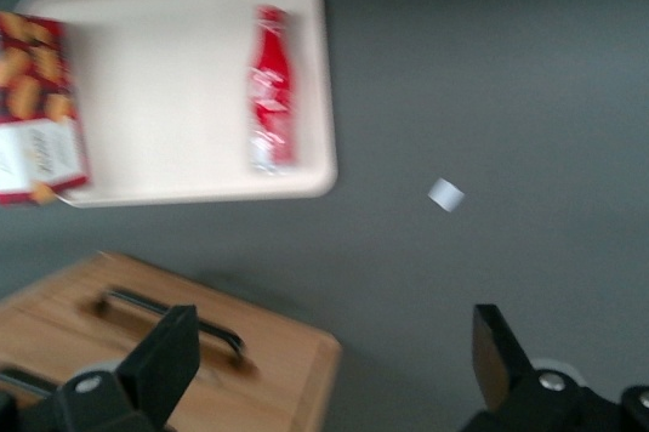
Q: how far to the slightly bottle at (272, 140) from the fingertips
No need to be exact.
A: 40cm.
